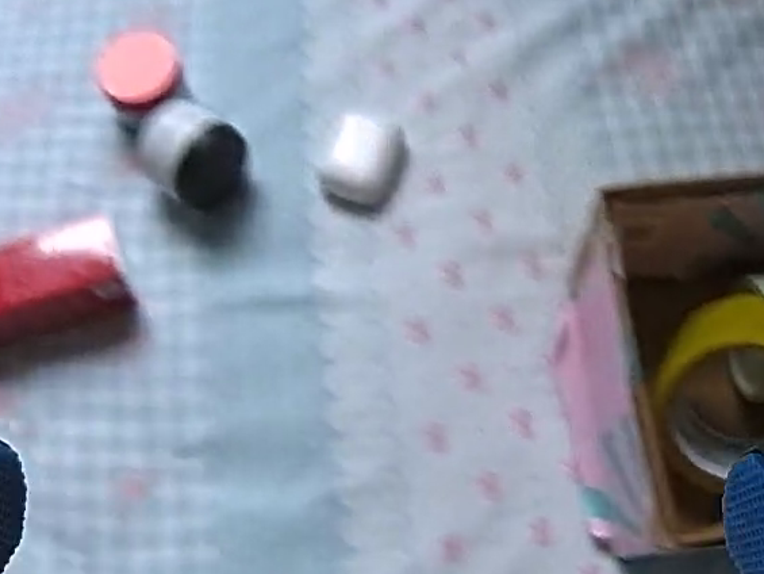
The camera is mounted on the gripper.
Question: Nudging the red-capped jar at column 138, row 71 so it sits further from the image's vertical centre line means moving it which way, left or right?
Answer: left

Question: If crop_x is updated from the yellow tape roll's center x to the black-capped jar at column 196, row 155's center x, does the crop move toward the left or right?
Answer: left

Question: Which would be the incorrect pick if the instruction was 'take the one on the right in this view', the yellow tape roll or the red-capped jar at column 138, row 71?
Answer: the red-capped jar

